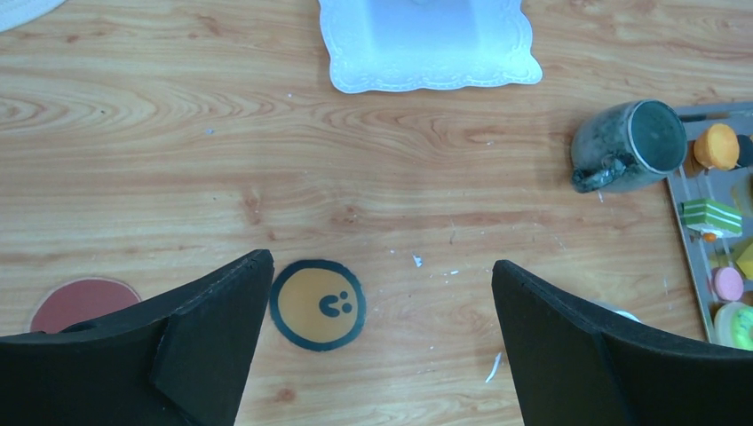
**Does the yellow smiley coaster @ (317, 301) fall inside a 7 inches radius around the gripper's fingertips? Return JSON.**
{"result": false}

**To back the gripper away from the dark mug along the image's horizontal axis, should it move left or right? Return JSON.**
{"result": "left"}

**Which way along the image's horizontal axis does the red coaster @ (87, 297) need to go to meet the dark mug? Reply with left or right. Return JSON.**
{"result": "right"}

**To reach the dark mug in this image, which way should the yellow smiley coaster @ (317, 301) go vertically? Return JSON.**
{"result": "up"}

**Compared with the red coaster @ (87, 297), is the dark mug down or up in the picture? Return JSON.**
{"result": "up"}

